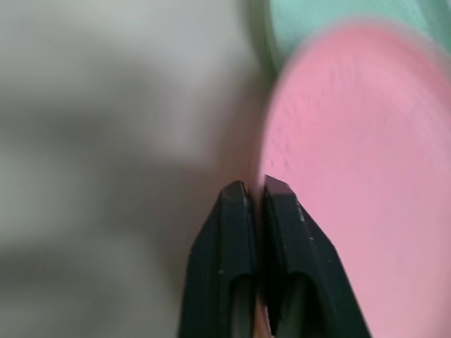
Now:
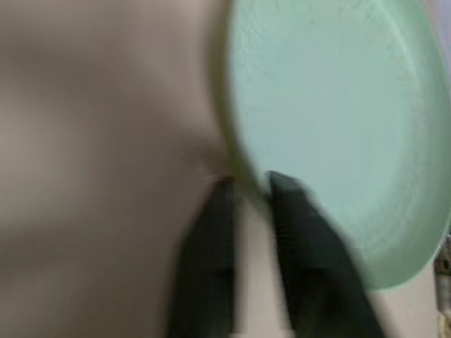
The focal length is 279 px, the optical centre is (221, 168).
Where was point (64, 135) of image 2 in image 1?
[179, 82]
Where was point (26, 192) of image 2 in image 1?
[170, 114]
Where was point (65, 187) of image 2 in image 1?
[188, 111]
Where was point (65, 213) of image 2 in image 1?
[192, 126]
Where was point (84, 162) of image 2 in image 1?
[193, 97]
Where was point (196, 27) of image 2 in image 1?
[233, 12]
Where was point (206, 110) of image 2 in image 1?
[253, 63]
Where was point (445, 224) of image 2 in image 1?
out of view
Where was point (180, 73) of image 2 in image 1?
[232, 41]
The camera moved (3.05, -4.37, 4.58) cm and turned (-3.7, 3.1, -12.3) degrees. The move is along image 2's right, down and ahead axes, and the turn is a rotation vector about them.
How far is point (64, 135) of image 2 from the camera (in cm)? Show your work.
In image 1: (179, 82)
Lens distortion: small
Corrected for the turn = (179, 82) rotated by (3.7, -3.1, 12.3) degrees = (184, 52)
Disparity in x = 184 - 64 = 120 px
Pixels from centre = 184 - 221 = -37 px
Depth = (focal length * move right - pixels from centre * move ahead) / disparity = (279 * 3.05 - (-37) * 4.58) / 120 = (850.95 - (-169.46)) / 120 = 1020.41 / 120 = 8.5 cm
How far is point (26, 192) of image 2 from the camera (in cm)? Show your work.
In image 1: (170, 114)
Lens distortion: small
Corrected for the turn = (170, 114) rotated by (3.7, -3.1, 12.3) degrees = (168, 83)
Disparity in x = 168 - 26 = 142 px
Pixels from centre = 168 - 221 = -53 px
Depth = (focal length * move right - pixels from centre * move ahead) / disparity = (279 * 3.05 - (-53) * 4.58) / 142 = (850.95 - (-242.74)) / 142 = 1093.69 / 142 = 7.7 cm
